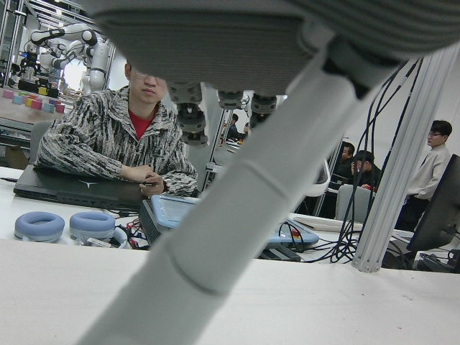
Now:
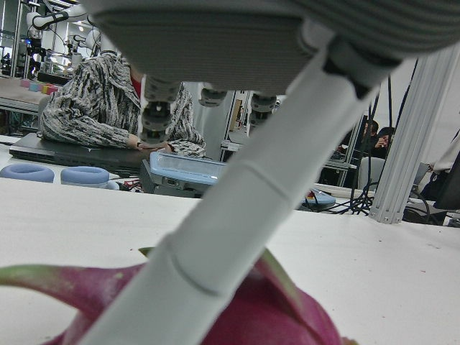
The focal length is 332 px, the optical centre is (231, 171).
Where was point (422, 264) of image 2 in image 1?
[399, 320]
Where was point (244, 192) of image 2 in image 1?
moved
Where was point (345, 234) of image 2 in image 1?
[332, 289]
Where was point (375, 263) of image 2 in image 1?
[359, 321]
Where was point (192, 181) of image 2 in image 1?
hidden
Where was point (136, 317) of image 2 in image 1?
on the gripper
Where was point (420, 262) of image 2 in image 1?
[397, 318]
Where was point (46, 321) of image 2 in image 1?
out of view
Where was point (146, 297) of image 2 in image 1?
on the gripper
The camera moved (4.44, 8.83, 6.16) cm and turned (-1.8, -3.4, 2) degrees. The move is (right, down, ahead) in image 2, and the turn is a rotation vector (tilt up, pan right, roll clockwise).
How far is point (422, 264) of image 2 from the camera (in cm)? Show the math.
Match in image 1: (399, 320)
Lens distortion: small
Corrected for the turn = (399, 320) rotated by (1.8, 3.4, -2) degrees = (427, 306)
Parallax in y = 306 - 264 = 42 px
Pixels from centre = 306 - 171 = 135 px
Depth = (focal length * move down - pixels from centre * move ahead) / parallax = (332 * 8.83 - 135 * 6.16) / 42 = (2931.56 - 831.6) / 42 = 2099.96 / 42 = 50.0 cm
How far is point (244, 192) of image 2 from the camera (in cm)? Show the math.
Match in image 1: it moved, so can't triangulate
Estimated depth ≈ 6.6 cm
